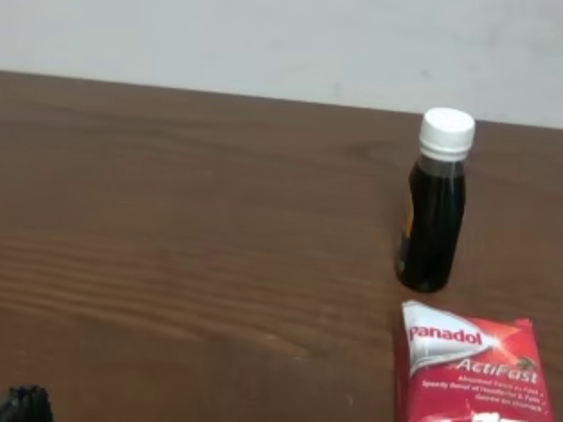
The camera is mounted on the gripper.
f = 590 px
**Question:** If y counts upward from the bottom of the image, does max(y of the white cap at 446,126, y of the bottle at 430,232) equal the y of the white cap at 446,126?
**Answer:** yes

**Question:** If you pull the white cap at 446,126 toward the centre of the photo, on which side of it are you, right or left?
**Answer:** left

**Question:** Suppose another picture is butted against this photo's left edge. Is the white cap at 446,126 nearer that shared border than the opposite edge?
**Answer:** no

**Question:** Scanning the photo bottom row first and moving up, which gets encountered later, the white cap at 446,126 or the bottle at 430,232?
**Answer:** the white cap

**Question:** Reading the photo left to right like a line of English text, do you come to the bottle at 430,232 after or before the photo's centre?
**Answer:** after

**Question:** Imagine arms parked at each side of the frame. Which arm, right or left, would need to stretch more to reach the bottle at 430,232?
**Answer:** left

